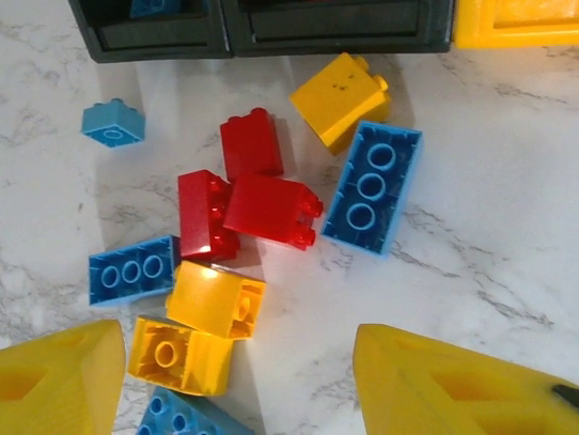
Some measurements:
How far ahead of your fingertips is the yellow bin @ x=526, y=2, counting only the way the gripper faces?
=> about 5.0 inches
sideways and vertical correction to aim the gripper at the yellow bin @ x=526, y=2?
=> right 4.8 inches, then up 2.6 inches
